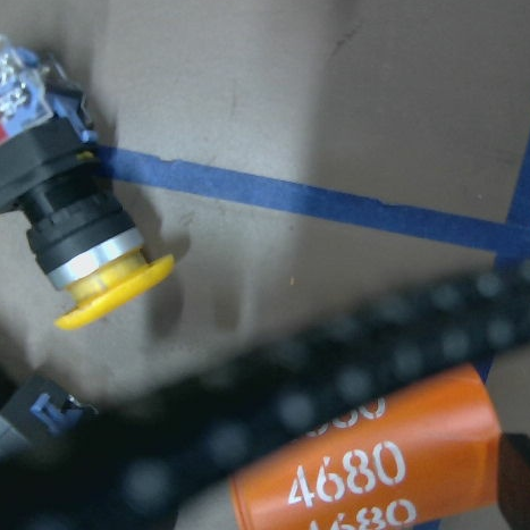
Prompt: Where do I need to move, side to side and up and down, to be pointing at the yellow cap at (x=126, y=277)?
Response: Left: 59 mm, up: 54 mm

